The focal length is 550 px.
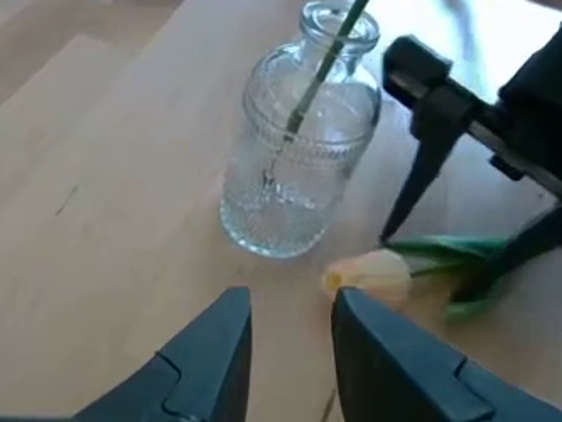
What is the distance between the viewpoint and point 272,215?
0.953 feet

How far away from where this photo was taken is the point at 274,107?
0.822ft

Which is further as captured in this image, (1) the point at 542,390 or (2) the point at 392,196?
(2) the point at 392,196

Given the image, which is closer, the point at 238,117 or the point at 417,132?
the point at 417,132

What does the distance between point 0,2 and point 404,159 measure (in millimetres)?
331

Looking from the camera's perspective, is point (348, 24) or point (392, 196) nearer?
point (348, 24)

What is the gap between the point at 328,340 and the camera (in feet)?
0.299

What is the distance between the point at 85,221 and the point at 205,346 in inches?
9.58

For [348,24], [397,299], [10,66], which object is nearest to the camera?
[348,24]

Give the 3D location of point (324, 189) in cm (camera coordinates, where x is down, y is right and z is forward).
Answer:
(-1.1, 2.1, 28.0)

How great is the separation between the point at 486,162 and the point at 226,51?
217 mm

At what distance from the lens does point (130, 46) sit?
1.352ft

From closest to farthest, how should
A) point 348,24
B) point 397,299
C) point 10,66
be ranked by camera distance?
point 348,24 < point 397,299 < point 10,66

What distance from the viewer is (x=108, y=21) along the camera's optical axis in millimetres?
427

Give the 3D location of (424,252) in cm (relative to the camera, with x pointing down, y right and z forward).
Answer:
(2.5, 8.6, 34.2)

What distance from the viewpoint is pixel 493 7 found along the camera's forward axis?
23.84 inches

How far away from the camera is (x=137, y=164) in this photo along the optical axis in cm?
33.6

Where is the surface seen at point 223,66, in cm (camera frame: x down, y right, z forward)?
(-11.2, -4.5, 42.4)

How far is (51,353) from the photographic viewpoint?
25.0 cm

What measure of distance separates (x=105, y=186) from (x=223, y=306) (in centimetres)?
24.4

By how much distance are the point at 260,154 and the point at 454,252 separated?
147mm

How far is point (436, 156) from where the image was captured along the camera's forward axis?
30.3cm

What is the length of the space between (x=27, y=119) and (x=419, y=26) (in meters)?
0.377
